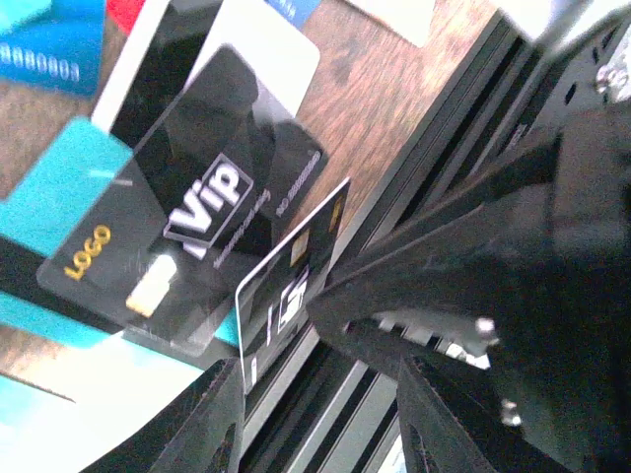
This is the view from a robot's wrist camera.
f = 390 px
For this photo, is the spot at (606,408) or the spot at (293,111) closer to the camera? The spot at (606,408).
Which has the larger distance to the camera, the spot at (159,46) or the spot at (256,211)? The spot at (256,211).
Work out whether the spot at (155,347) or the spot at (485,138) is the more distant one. The spot at (485,138).
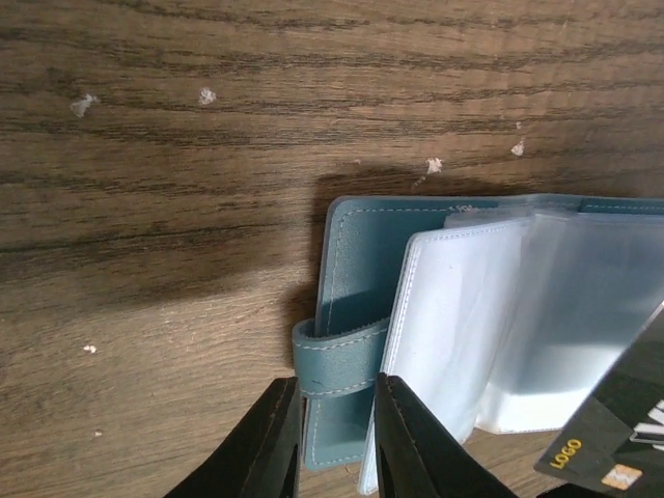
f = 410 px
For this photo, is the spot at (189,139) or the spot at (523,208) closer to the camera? The spot at (189,139).
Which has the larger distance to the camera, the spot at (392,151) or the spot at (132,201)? The spot at (392,151).
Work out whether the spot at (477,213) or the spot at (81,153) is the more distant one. The spot at (477,213).
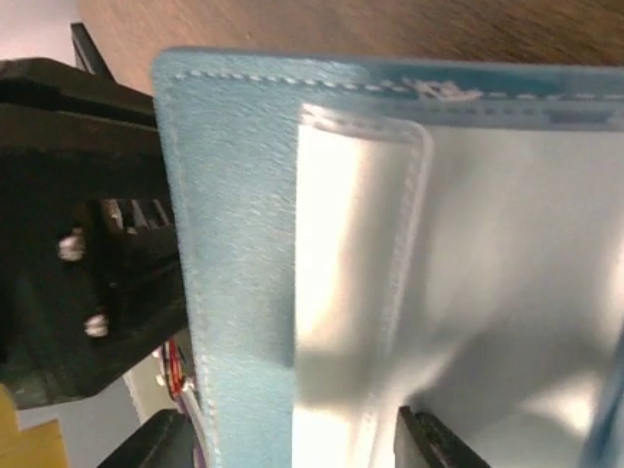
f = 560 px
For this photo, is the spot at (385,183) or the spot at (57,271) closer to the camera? The spot at (385,183).
